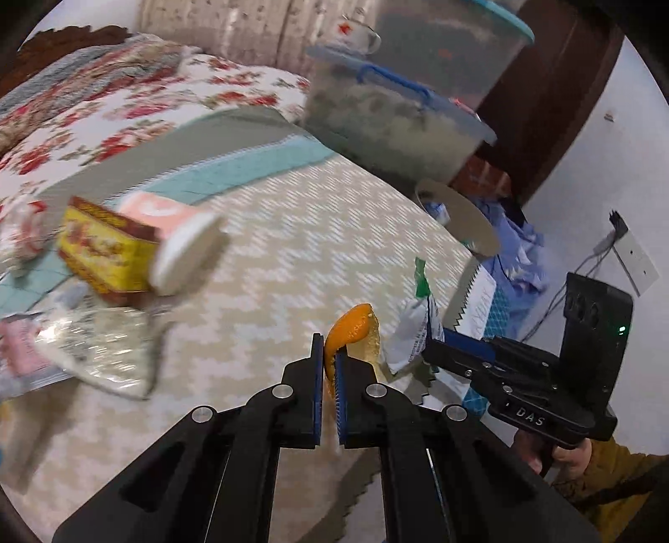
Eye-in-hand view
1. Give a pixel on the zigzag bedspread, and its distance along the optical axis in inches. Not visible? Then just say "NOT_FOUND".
(292, 233), 10 inches
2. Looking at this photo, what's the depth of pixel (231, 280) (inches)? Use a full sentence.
The distance from the camera to pixel (231, 280) is 8 inches.
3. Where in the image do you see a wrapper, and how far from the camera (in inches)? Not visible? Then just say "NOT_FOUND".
(418, 329), 6 inches
